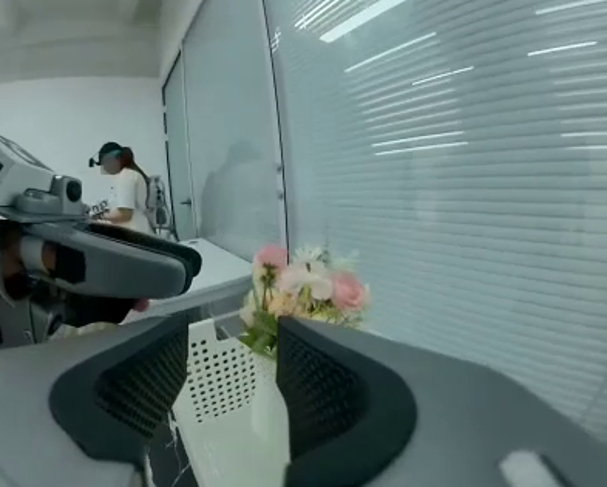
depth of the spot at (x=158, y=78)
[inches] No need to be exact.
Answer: 76
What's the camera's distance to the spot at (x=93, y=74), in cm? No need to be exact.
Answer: 147
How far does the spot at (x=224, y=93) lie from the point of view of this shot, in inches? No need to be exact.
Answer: 39
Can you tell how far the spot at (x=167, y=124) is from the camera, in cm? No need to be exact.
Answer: 205
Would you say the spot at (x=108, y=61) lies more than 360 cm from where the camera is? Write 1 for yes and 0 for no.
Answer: 0
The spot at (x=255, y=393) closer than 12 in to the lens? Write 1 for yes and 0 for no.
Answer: 0
